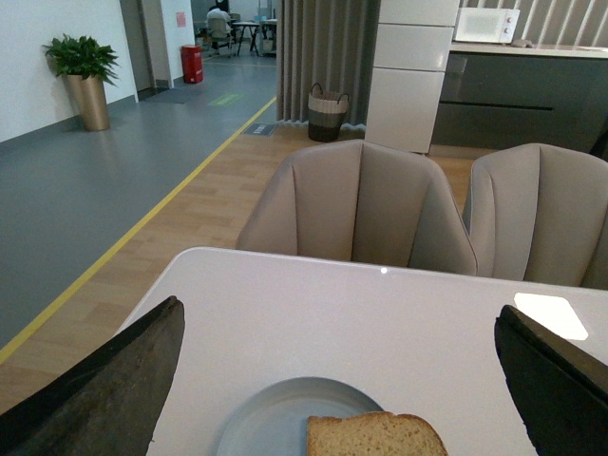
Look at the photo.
Compared with the point at (292, 233), is the plate at (267, 418) closer to the camera?
Answer:
yes
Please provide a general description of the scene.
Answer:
The view shows a pale table with food and tableware on it, with padded beige chairs behind it and dark gripper fingers at both sides. Beyond the table are a wood-look floor, a grey walkway with a yellow line, cabinets and a plant. A person is seated in an office area in the far background.
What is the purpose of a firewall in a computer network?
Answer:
A firewall monitors network traffic and blocks connections that its rules do not permit.
Tell me how far it is between the plate at (267, 418) and the point at (224, 322).
Answer:
19.3 cm
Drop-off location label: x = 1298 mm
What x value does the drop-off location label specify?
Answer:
1298 mm
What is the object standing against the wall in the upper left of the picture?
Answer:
A potted plant
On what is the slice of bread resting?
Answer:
The slice of bread is resting on the plate.
